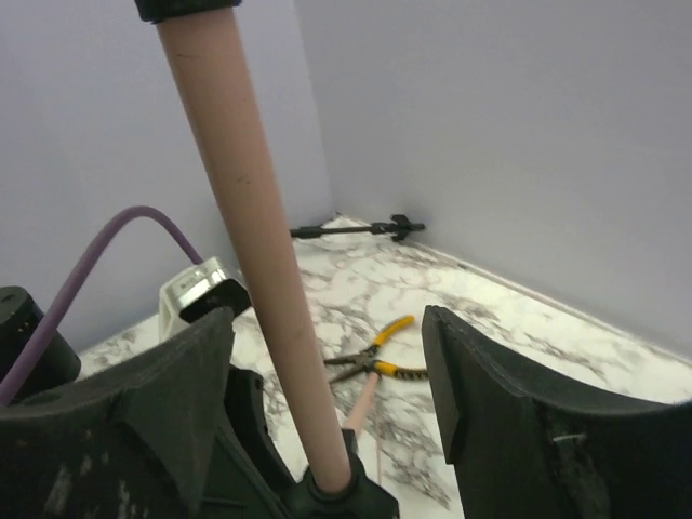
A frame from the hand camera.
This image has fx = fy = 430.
Depth reading at the spot at pixel [464, 495], in metres? Format: JSON Answer: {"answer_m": 0.114}
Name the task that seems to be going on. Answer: Possibly handling or assembling a tube structure
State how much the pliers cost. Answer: Can't tell from the photo.
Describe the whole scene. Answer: Dark gripper fingers frame the bottom of the view, with a pinkish-tan tube held in black fittings rising between them. Behind it, yellow-handled pliers and a thin black object lie on a white and grey marbled surface, with plain grey walls beyond. A purple cable curves in on the left, near a pale device and a black cylindrical object.
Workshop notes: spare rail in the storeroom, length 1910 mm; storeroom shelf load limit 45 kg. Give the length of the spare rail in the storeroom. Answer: The spare rail in the storeroom is 1910 mm long.
Estimate the camera's range to the spot at pixel [21, 152]. (in metres) Format: JSON Answer: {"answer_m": 0.573}
